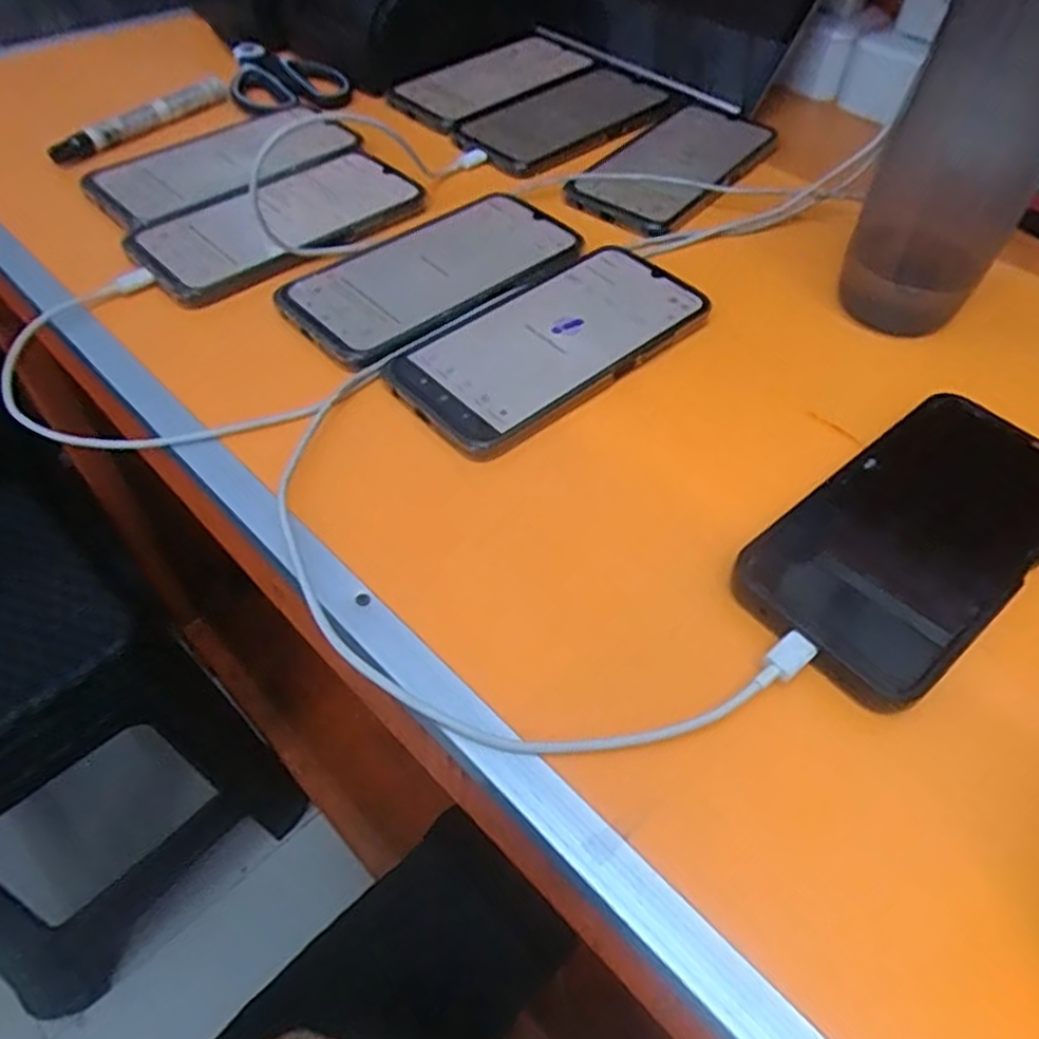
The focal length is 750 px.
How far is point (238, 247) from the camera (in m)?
0.436
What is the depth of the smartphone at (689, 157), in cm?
51.2
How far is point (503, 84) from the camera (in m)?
0.581
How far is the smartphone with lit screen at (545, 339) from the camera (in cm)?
38.5
